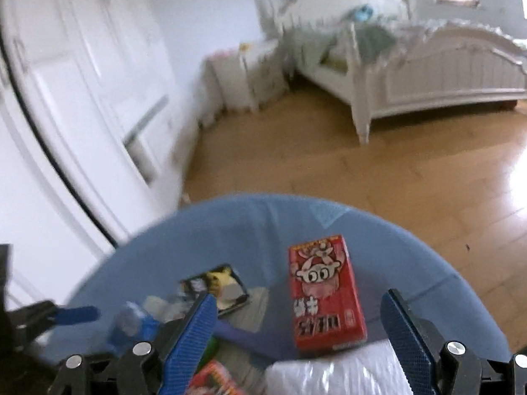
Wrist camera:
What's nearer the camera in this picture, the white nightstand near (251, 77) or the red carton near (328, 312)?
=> the red carton
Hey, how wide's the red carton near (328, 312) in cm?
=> 4.8 cm
